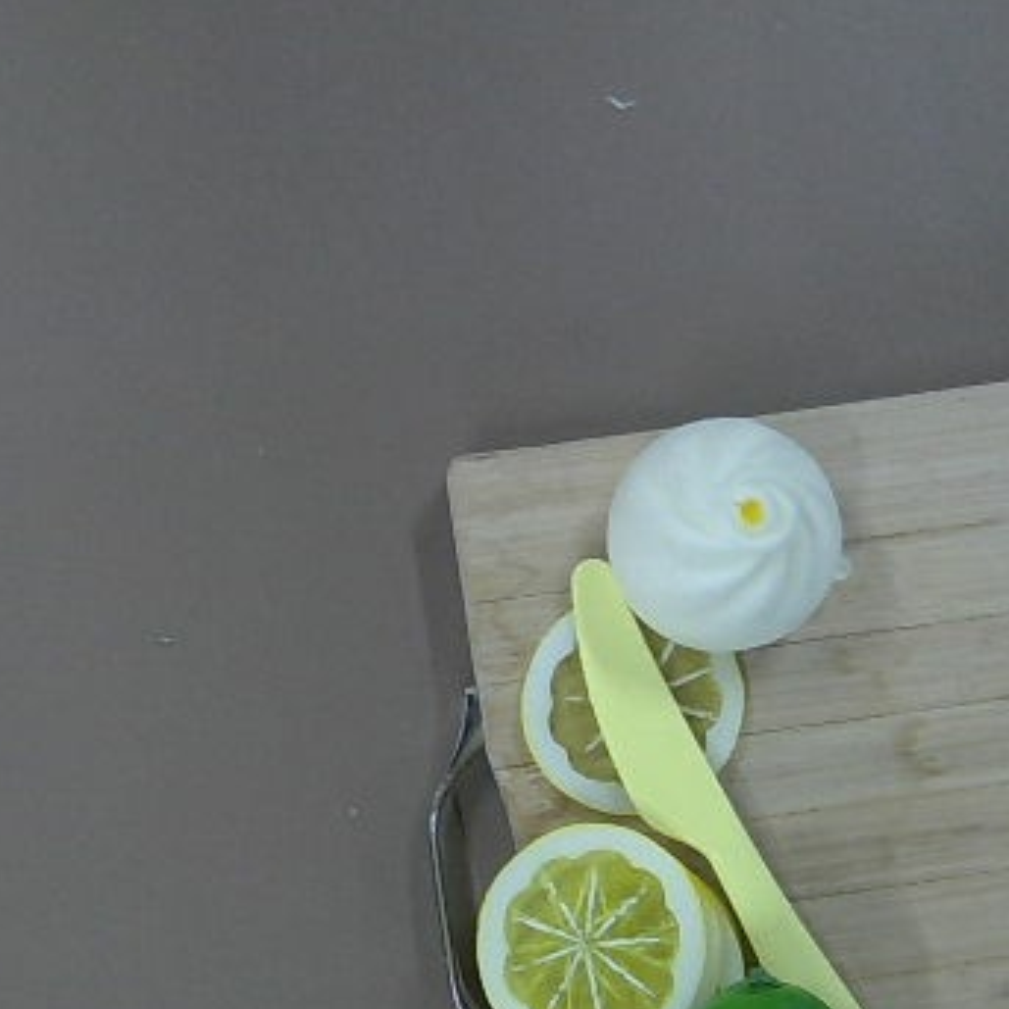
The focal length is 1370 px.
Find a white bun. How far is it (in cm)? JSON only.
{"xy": [725, 528], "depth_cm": 33.0}
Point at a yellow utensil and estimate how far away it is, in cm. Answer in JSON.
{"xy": [707, 828], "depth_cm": 35.1}
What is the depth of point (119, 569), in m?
0.377
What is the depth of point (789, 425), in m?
0.374
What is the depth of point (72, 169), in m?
0.390
